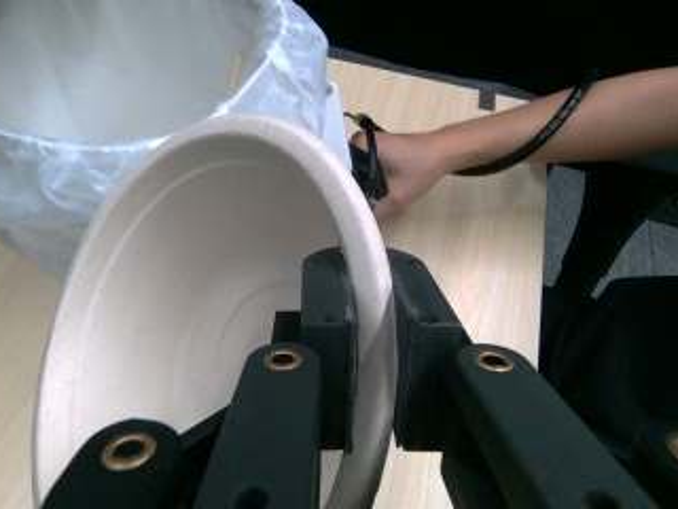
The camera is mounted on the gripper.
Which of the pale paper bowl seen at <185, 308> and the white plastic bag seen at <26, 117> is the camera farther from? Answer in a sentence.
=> Between the pale paper bowl seen at <185, 308> and the white plastic bag seen at <26, 117>, the greater distance from the camera belongs to the white plastic bag.
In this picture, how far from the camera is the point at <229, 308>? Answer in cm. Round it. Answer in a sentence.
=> The distance between the lens and the point at <229, 308> is 19 cm.
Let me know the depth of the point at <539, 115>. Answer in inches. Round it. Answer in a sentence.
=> Measured from the camera, the point at <539, 115> is 17 in away.
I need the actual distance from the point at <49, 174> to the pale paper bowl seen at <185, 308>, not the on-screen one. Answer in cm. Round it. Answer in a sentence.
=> The point at <49, 174> and the pale paper bowl seen at <185, 308> sit about 9 cm from each other.
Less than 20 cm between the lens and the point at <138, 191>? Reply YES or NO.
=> YES.
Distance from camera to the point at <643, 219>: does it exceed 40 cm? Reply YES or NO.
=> YES.
